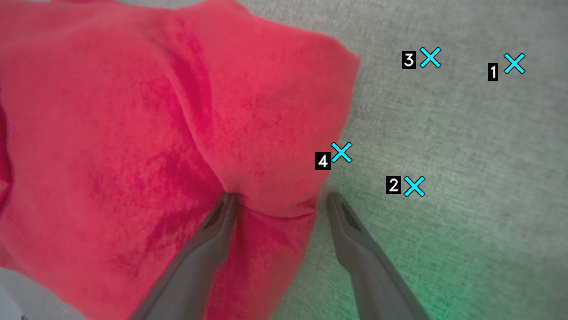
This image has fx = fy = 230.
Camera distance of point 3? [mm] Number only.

96

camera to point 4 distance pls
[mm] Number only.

107

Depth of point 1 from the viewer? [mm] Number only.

88

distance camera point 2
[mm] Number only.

98

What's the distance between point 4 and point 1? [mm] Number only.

77

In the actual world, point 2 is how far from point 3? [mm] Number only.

55

